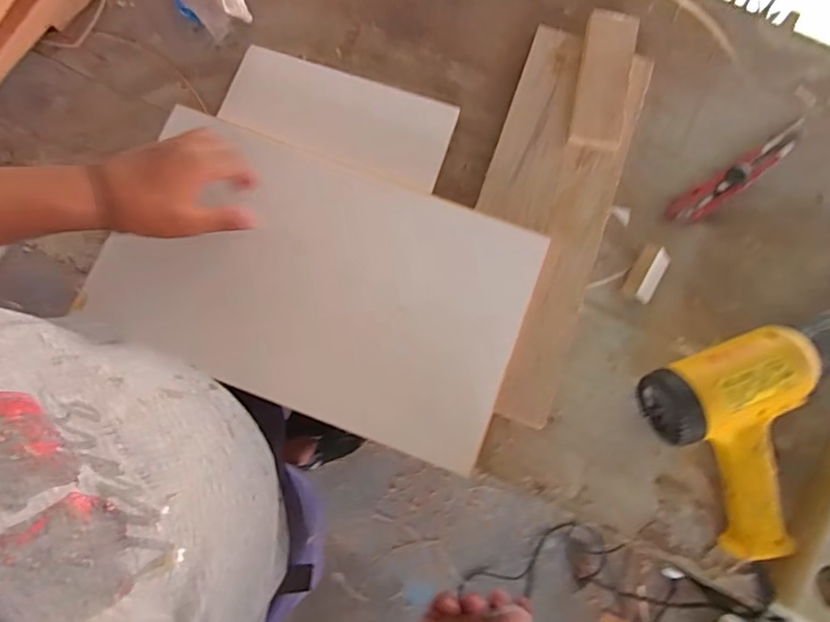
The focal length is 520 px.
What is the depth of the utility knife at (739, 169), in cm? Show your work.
Edge pixels: (665, 219), (802, 131)
Actual size across the view: about 17.5 cm
Apparent size = sqrt((802 - 665)^2 + (219 - 131)^2) = 163 px
Distance = focal length * actual size / apparent size = 520 * 17.5 / 163 = 55.8 cm
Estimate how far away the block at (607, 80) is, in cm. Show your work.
Edge pixels: (614, 11), (591, 149)
Actual size across the view: about 15.0 cm
Apparent size = sqrt((614 - 591)^2 + (149 - 11)^2) = 140 px
Distance = focal length * actual size / apparent size = 520 * 15.0 / 140 = 55.7 cm
